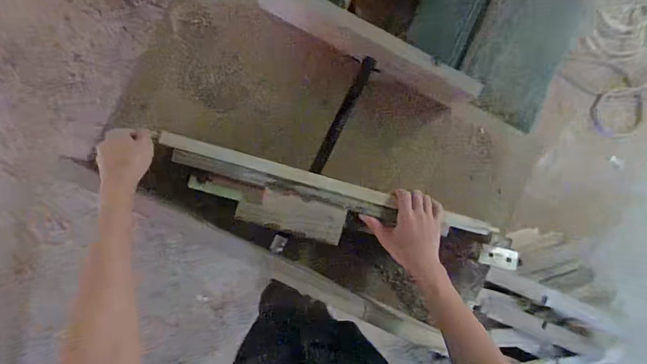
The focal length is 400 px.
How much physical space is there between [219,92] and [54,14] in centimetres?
119.5

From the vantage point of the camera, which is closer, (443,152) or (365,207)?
(365,207)

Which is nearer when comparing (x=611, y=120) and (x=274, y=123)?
(x=274, y=123)

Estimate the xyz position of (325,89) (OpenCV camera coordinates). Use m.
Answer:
(0.003, -0.178, 0.760)

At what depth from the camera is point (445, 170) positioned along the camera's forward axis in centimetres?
81.1

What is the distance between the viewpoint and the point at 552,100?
1.934 metres

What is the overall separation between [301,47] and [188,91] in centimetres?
22.7

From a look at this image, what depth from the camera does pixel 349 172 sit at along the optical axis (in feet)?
2.630

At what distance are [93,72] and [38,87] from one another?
0.200m

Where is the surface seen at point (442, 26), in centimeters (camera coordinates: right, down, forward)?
(25.2, -32.9, 84.0)

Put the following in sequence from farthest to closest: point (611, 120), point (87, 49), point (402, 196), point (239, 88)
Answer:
1. point (611, 120)
2. point (87, 49)
3. point (239, 88)
4. point (402, 196)

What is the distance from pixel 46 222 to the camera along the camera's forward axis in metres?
1.439

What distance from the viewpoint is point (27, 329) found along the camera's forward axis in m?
1.425

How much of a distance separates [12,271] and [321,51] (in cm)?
143.0

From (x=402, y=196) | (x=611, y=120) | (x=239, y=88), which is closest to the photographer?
(x=402, y=196)

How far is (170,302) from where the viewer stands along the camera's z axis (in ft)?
4.845

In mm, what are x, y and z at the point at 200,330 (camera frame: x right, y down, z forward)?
(-468, 565, 1509)

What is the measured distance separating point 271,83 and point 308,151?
0.150 m

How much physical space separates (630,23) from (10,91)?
8.870ft

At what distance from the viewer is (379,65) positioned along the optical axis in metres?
0.755

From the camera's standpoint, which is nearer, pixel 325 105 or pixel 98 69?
pixel 325 105

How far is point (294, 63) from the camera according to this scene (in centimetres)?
75.7

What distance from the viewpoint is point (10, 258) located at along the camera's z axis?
1.465 meters
